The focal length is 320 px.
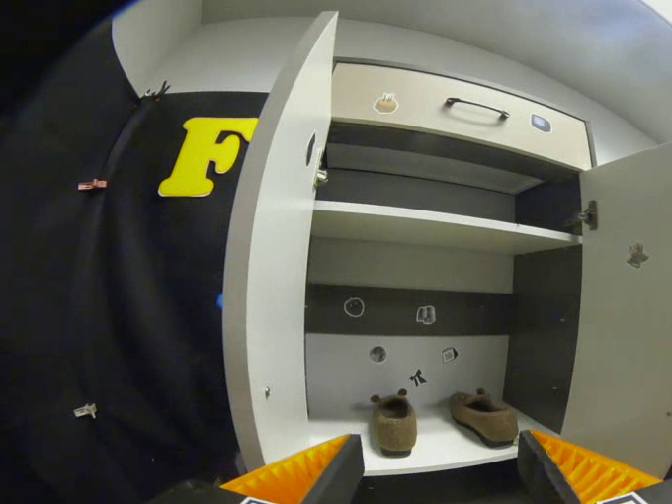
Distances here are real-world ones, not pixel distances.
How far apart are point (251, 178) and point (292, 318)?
0.203 metres

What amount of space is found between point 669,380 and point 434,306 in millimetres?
527

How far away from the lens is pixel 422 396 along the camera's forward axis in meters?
0.656

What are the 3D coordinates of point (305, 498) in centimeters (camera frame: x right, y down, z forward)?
(-2.0, 9.4, 7.9)

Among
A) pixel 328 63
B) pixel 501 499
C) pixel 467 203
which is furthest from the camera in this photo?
pixel 467 203

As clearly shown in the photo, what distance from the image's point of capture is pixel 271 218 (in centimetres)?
21.3

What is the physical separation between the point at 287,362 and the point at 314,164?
0.888ft

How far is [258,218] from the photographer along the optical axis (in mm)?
180

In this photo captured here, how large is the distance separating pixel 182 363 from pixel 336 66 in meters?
0.917

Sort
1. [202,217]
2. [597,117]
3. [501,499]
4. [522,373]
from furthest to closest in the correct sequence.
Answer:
[597,117]
[202,217]
[522,373]
[501,499]

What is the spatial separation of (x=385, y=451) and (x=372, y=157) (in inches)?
25.65

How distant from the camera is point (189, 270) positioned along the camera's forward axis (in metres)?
0.874

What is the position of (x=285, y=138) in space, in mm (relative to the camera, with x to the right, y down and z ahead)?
(-40, -88, 207)

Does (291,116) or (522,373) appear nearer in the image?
(291,116)

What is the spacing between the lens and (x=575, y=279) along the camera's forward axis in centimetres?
45.3

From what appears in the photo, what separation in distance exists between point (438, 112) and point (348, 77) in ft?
0.561

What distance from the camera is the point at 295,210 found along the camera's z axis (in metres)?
0.309

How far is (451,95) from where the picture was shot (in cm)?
47.7

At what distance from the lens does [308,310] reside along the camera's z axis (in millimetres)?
696

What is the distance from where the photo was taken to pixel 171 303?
2.788 feet

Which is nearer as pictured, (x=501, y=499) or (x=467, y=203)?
(x=501, y=499)

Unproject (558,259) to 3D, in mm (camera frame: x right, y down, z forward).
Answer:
(434, 5, 512)

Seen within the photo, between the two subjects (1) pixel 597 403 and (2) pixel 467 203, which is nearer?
(1) pixel 597 403
